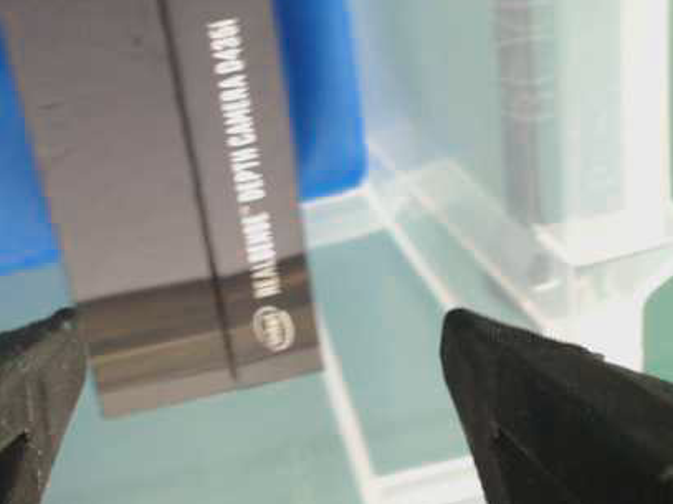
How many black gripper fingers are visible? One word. Two
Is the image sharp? No, it's rather blurry
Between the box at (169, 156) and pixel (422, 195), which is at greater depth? pixel (422, 195)
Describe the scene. A dark grey Intel RealSense depth camera box sits between two black gripper fingers, with something bright blue behind it. Clear plastic containers are on the right, and the surface below looks pale green. The picture is bright and blurry.
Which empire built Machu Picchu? The Inca Empire
